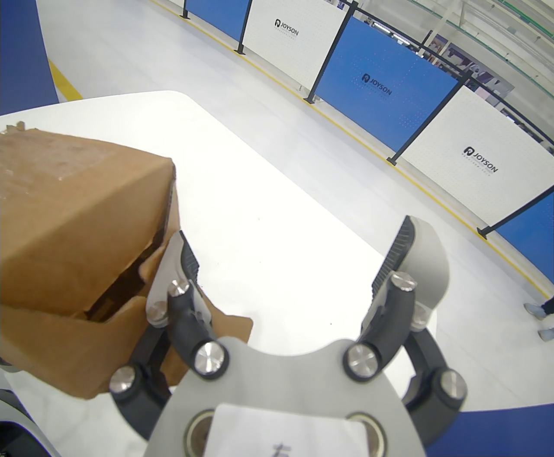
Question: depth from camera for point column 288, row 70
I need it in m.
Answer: ~3.162 metres

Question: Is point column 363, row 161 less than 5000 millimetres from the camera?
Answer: yes

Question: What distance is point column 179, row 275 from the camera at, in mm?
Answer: ~89 millimetres

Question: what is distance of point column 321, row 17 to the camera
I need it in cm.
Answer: ~256.1 centimetres

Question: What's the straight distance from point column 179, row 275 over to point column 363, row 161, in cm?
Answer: ~275.1 centimetres

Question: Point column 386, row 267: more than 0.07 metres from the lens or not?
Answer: yes

